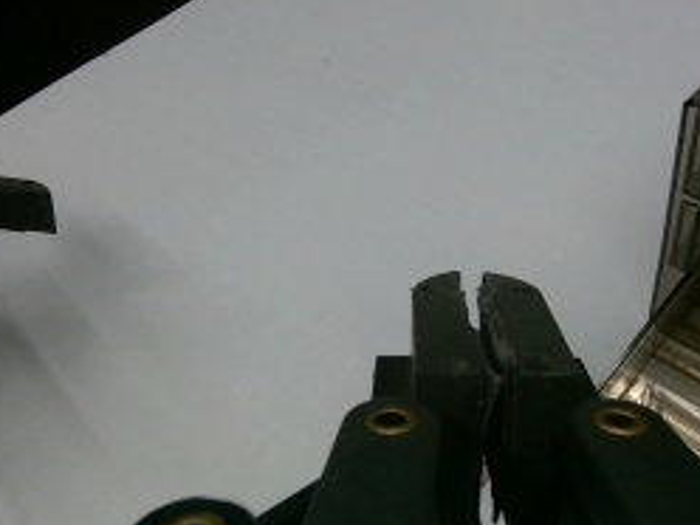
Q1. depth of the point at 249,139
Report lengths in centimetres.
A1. Its depth is about 37.4 centimetres.

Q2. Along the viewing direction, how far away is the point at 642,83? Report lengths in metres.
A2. The depth is 0.310 metres.

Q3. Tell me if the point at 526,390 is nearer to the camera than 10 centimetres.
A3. yes

